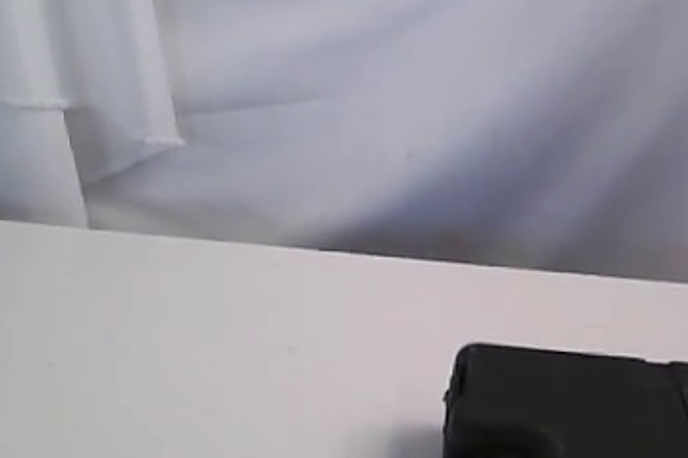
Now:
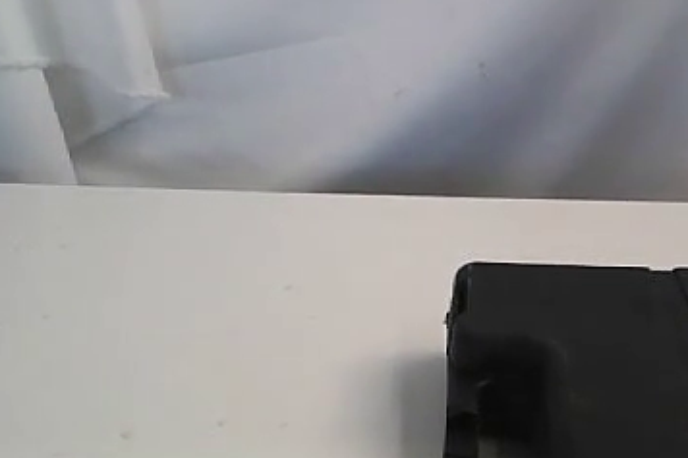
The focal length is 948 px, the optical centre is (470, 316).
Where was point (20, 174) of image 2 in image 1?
[30, 212]
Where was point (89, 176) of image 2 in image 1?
[100, 216]
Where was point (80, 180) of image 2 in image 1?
[90, 221]
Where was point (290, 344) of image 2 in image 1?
[289, 410]
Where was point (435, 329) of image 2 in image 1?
[434, 403]
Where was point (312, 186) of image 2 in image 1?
[317, 241]
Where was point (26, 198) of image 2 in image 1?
[35, 239]
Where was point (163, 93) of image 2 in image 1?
[179, 140]
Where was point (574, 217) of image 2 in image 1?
[574, 293]
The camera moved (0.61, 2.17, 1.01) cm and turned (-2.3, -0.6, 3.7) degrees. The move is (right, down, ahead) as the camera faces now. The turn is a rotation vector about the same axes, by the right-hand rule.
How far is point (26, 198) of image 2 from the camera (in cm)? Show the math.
Same point in image 1: (35, 239)
Lens distortion: small
Without the rotation = (35, 239) rotated by (2.3, 0.6, -3.7) degrees = (40, 229)
Disparity in y = 229 - 198 = 31 px
Pixels from centre = 229 - 316 = -87 px
Depth = (focal length * move down - pixels from centre * move ahead) / disparity = (948 * 2.17 - (-87) * 1.01) / 31 = (2057.16 - (-87.87)) / 31 = 2145.03 / 31 = 69.2 cm
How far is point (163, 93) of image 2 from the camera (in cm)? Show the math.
Same point in image 1: (179, 140)
Lens distortion: small
Without the rotation = (179, 140) rotated by (2.3, 0.6, -3.7) degrees = (176, 120)
Disparity in y = 120 - 93 = 27 px
Pixels from centre = 120 - 316 = -196 px
Depth = (focal length * move down - pixels from centre * move ahead) / disparity = (948 * 2.17 - (-196) * 1.01) / 27 = (2057.16 - (-197.96)) / 27 = 2255.12 / 27 = 83.5 cm
